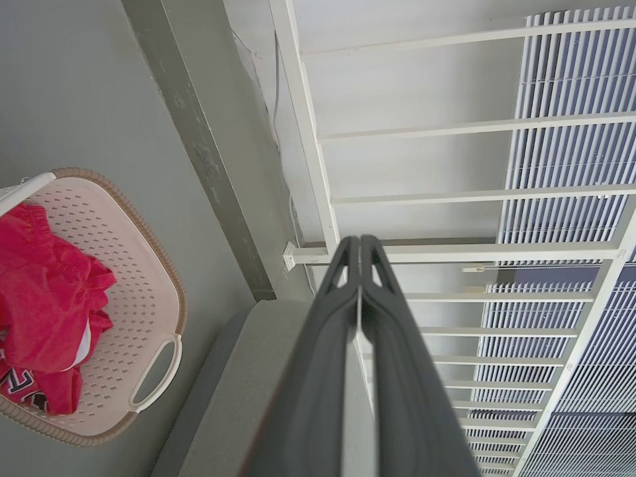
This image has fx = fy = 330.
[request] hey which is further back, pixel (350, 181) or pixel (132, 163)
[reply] Pixel (350, 181)
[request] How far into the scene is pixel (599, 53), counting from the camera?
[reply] 60.7 cm
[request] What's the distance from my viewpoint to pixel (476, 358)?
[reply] 122.5 cm
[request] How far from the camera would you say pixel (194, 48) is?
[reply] 63.5 cm
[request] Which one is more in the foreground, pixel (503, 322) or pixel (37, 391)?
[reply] Pixel (37, 391)
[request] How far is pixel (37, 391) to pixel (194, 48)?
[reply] 60.8 cm
